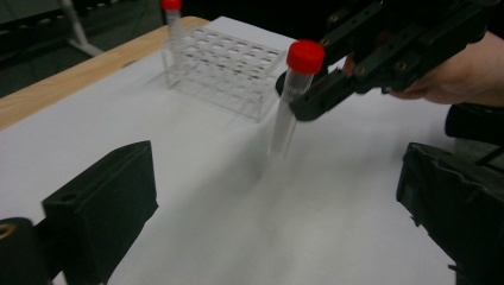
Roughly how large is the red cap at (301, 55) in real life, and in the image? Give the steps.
Physical size ≈ 2.1 cm
Edges: (288, 52), (322, 60)
Apparent size = √((322 - 288)² + (60 - 52)²) = 35 px
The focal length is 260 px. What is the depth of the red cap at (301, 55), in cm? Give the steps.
Distance from the camera = focal length × physical size / apparent size = 260 × 2.1 / 35 = 15.6 cm
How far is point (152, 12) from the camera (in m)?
2.086
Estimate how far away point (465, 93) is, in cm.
20.9
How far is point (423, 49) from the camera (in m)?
0.148
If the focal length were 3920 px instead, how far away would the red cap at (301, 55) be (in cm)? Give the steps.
Distance from the camera = focal length × physical size / apparent size = 3920 × 2.1 / 35 = 235.2 cm
